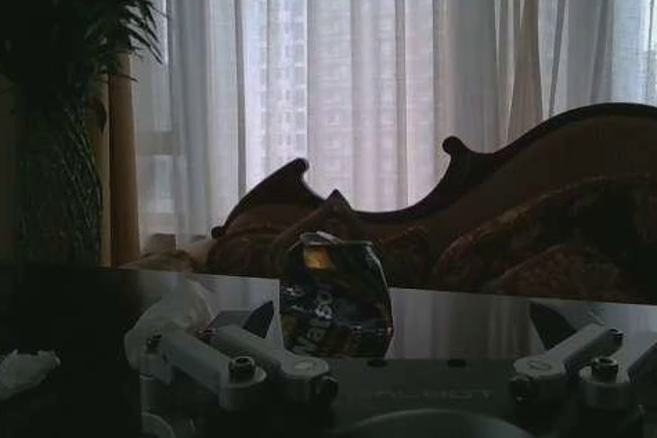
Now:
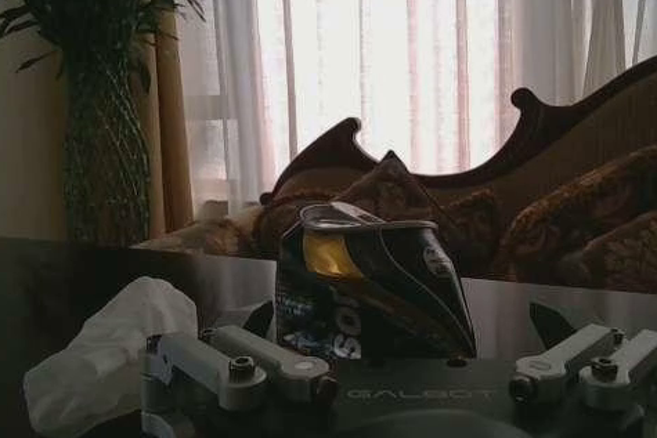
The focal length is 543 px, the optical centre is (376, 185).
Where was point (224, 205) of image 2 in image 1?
[172, 238]
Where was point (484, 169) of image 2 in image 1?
[418, 207]
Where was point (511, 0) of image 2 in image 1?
[444, 58]
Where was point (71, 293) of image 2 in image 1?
[105, 295]
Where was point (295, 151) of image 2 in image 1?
[244, 187]
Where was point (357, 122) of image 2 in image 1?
[305, 162]
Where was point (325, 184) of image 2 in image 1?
[275, 219]
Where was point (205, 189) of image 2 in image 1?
[152, 223]
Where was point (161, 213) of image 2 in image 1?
[108, 245]
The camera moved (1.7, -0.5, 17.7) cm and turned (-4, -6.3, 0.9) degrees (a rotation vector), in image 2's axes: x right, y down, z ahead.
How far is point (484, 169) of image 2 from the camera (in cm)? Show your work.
Match in image 1: (418, 207)
Lens distortion: small
Corrected for the turn = (418, 207) rotated by (4, 6.3, -0.9) degrees = (479, 168)
Disparity in x = 479 - 484 = -5 px, too small to triangulate
Estimated depth ≈ 163.2 cm
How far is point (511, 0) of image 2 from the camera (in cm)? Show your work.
Match in image 1: (444, 58)
Lens distortion: small
Corrected for the turn = (444, 58) rotated by (4, 6.3, -0.9) degrees = (505, 13)
Disparity in y = 13 - 0 = 13 px
Pixels from centre = 13 - 185 = -172 px
Depth = (focal length · move down - pixels from centre · move ahead) / disparity = (543 · (-0.5) - (-172) · 17.7) / 13 = (-271.5 - (-3044.4)) / 13 = 2772.9 / 13 = 213.3 cm
